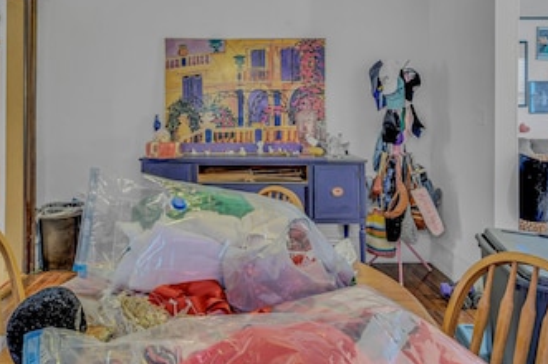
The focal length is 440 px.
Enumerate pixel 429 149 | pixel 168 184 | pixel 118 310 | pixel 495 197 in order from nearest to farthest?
pixel 118 310, pixel 168 184, pixel 495 197, pixel 429 149

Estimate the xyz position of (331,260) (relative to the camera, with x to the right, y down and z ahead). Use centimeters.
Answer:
(14, 19, 119)

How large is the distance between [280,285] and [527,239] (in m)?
0.89

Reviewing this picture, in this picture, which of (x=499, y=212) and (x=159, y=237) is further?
(x=499, y=212)

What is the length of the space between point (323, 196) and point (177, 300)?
85.1 inches

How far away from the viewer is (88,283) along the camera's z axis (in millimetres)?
1219

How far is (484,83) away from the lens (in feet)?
9.67

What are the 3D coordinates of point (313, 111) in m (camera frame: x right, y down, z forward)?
(0.30, -0.57, 3.50)

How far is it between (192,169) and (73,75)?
4.29ft

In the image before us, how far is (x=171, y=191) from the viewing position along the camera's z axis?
52.0 inches

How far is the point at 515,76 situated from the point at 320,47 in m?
1.33

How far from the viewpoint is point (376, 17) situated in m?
3.48

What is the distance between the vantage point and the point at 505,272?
1358 mm

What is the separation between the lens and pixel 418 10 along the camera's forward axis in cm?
350

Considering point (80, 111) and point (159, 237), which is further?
point (80, 111)

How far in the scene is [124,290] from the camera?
3.62 feet

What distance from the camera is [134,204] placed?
1.29 m

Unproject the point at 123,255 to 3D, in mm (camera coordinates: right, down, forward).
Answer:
(-404, 190, 1176)

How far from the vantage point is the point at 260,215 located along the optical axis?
1.26 metres

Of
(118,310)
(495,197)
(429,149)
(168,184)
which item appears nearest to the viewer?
(118,310)

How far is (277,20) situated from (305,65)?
1.38 feet

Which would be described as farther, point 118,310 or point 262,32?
point 262,32

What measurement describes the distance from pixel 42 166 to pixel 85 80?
29.9 inches
